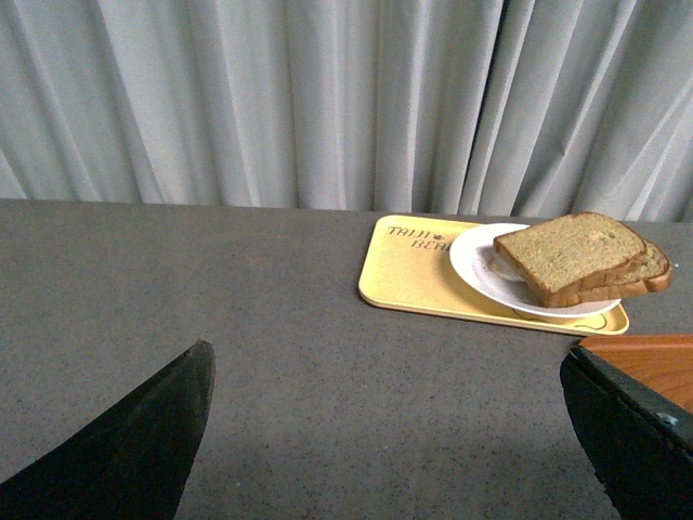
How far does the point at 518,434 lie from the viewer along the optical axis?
0.355 metres

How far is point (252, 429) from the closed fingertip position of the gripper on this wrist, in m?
0.297

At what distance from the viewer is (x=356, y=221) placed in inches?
27.69

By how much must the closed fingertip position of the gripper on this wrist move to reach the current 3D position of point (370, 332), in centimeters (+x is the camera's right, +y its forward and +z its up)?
(1.8, 36.6, -5.0)

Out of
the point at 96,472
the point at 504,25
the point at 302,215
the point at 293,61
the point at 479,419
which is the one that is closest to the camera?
the point at 96,472

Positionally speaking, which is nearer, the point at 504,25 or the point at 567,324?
the point at 567,324

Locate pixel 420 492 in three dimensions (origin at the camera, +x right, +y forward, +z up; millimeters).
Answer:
(55, 315, -166)

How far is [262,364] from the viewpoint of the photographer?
1.398 ft

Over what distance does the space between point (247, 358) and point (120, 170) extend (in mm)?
476

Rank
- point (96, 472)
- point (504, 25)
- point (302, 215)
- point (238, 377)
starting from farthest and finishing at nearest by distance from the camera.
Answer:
point (302, 215) → point (504, 25) → point (238, 377) → point (96, 472)

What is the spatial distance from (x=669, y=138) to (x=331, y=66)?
0.499 m

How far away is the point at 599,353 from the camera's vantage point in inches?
17.22

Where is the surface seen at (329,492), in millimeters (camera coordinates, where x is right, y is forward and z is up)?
(-12, 316, -166)

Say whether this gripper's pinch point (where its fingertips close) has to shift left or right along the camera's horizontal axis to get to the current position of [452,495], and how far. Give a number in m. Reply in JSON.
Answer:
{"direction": "right", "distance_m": 0.068}

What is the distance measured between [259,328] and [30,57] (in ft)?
1.718

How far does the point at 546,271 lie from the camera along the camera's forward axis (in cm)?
47.7

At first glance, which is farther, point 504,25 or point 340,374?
point 504,25

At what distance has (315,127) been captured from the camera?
64.6 centimetres

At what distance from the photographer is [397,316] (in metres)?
0.490

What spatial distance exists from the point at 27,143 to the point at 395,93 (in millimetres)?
594

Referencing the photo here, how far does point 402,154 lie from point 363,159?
0.068 meters

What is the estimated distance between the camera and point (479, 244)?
0.606 m

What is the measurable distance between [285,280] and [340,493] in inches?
11.49

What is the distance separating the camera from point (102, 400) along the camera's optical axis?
1.274 feet

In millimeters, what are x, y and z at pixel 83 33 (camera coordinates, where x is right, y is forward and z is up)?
(-370, 604, 329)

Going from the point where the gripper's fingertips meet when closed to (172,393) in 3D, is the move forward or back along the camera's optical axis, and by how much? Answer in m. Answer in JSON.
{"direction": "back", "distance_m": 0.021}

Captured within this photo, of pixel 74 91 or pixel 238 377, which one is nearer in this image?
pixel 238 377
